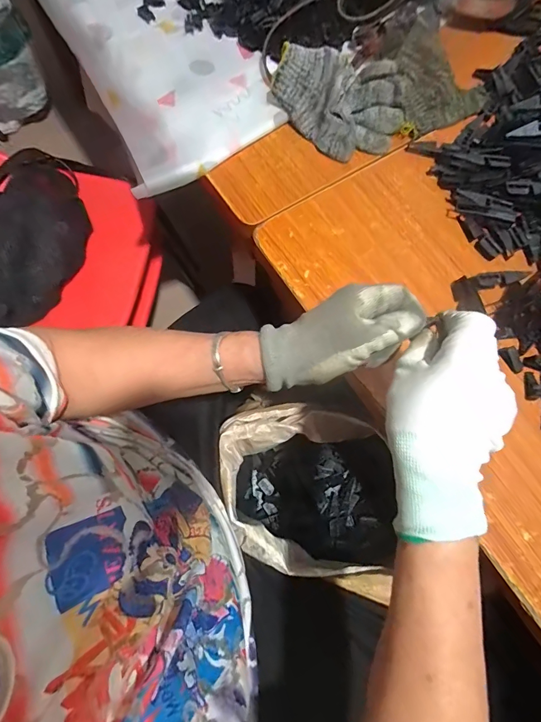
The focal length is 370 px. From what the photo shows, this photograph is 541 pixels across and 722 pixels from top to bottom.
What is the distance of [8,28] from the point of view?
83.3cm

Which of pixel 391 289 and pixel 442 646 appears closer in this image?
pixel 442 646

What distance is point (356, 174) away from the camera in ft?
1.513

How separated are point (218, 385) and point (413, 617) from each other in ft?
0.707

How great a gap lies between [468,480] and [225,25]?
2.087 ft

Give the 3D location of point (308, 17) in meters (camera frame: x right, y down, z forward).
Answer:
(0.050, -0.455, 0.492)

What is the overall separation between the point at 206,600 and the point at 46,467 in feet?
0.618

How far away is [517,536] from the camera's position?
1.170ft

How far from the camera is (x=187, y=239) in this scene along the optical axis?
2.625 feet

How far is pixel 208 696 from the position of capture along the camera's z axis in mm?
251

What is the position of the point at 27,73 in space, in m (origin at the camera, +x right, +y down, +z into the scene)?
(-0.635, -0.748, 0.970)

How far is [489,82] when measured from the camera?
0.497 metres

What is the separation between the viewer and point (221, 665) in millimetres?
273

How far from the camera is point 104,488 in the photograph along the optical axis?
0.257 m

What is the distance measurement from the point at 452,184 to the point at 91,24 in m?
0.539

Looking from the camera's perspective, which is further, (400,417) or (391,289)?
(391,289)

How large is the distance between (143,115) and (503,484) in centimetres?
60.5

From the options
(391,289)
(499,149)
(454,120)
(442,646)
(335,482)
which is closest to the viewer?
(442,646)

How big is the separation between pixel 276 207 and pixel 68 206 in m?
0.380

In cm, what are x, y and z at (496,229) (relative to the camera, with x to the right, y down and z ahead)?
(26.6, -15.6, 43.9)

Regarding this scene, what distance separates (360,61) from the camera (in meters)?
0.492

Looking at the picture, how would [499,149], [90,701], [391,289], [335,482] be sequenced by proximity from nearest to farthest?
[90,701] < [391,289] < [499,149] < [335,482]

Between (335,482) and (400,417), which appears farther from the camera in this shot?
(335,482)
